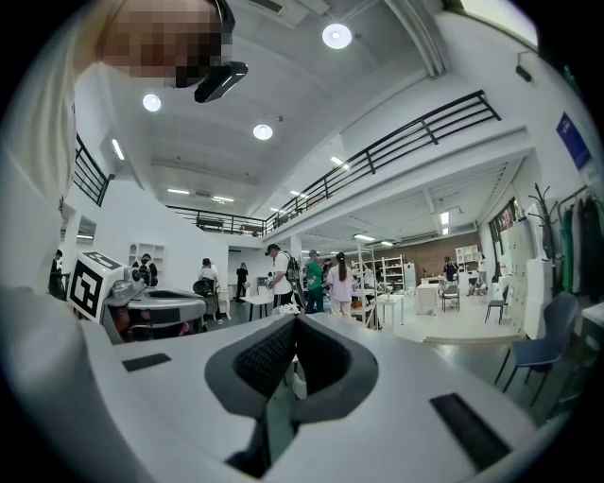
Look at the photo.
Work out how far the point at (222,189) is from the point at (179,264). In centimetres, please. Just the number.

525.9

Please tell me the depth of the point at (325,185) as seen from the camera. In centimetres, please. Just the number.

351.8

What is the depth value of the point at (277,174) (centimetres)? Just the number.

547.5

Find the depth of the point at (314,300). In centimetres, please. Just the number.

305.6

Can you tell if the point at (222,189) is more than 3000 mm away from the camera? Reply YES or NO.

YES

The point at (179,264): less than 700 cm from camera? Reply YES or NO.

YES

